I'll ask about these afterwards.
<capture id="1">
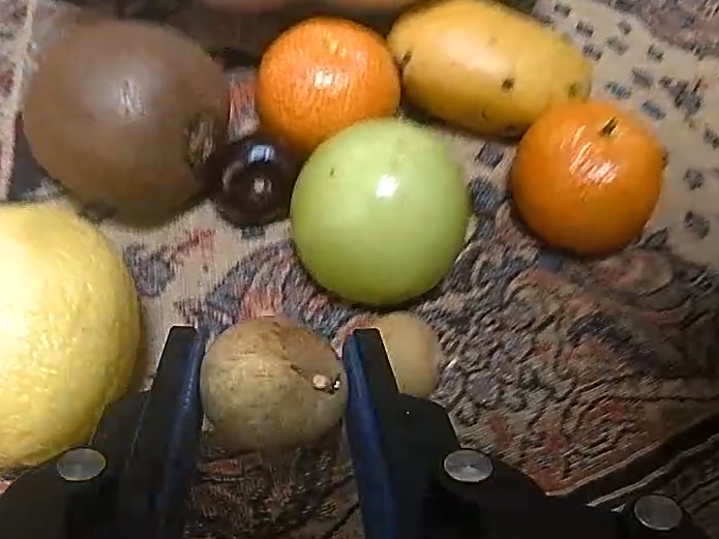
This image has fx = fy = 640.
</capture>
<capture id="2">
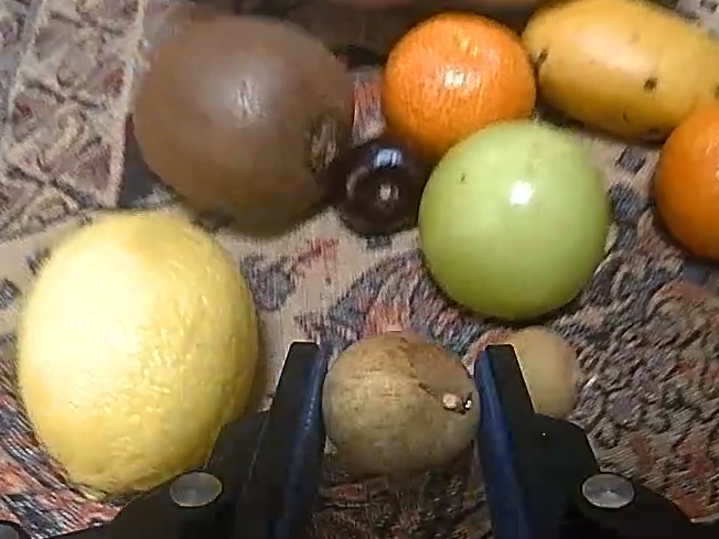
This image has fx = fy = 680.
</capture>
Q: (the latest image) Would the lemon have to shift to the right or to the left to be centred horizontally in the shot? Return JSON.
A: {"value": "right"}
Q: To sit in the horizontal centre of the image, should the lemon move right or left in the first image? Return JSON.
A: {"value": "right"}
